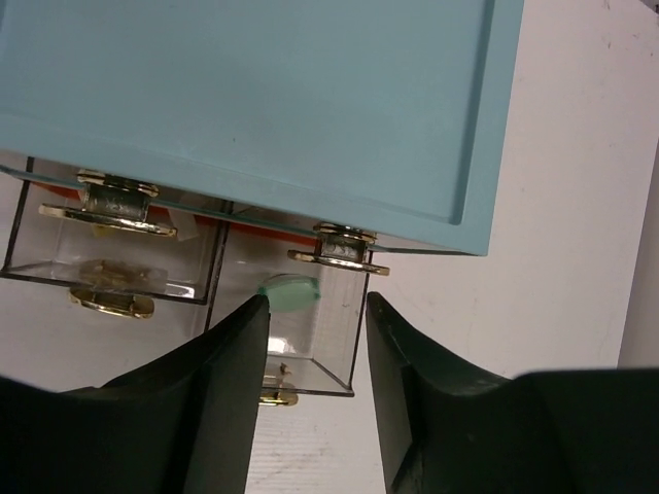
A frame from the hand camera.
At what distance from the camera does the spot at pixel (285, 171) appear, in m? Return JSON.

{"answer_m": 0.118}

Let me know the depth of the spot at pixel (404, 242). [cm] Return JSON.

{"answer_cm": 14.5}

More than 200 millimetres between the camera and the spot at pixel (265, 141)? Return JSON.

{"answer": false}

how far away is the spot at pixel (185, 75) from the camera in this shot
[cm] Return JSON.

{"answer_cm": 10.7}

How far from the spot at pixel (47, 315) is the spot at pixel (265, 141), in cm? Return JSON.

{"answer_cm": 18.2}

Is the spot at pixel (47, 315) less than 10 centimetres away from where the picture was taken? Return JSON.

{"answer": false}

